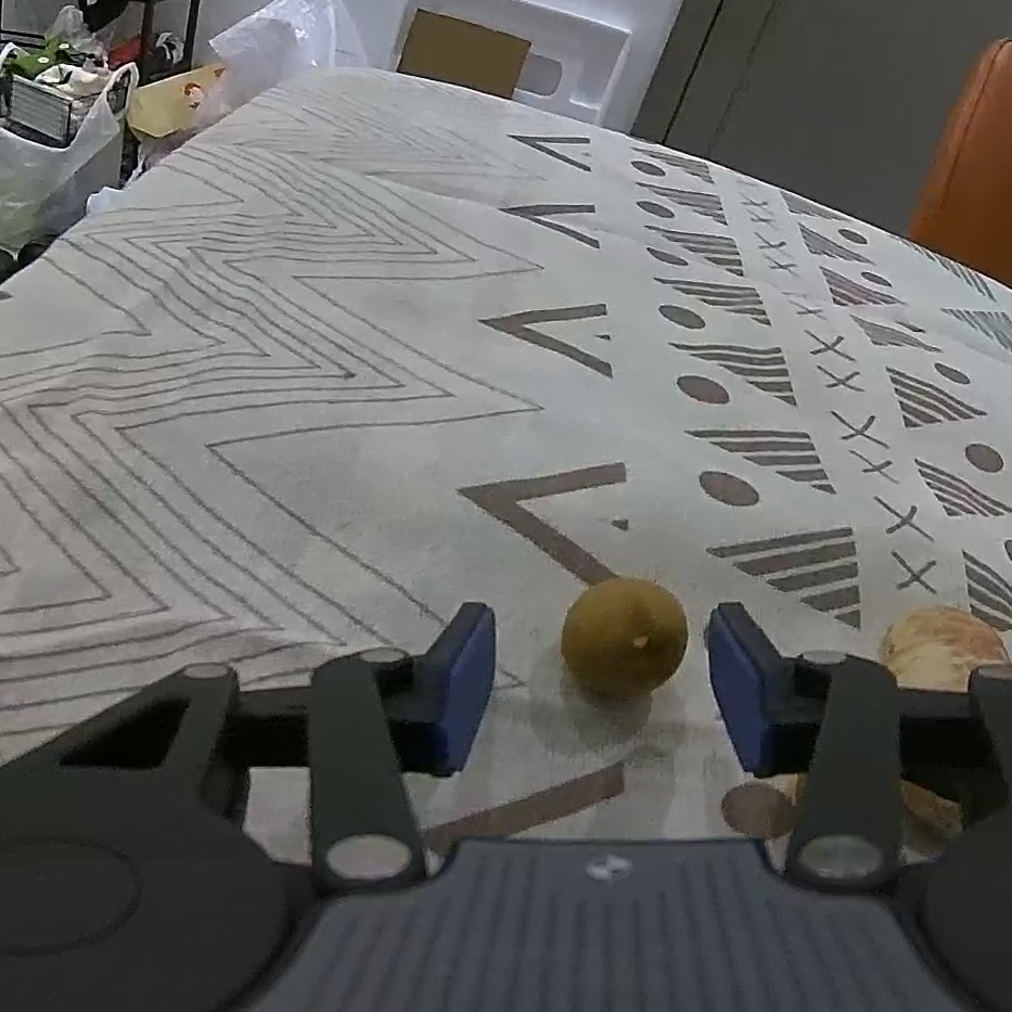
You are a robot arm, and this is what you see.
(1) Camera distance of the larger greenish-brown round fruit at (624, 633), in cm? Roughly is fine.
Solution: 16 centimeters
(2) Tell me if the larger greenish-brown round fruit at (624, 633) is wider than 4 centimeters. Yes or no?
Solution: No
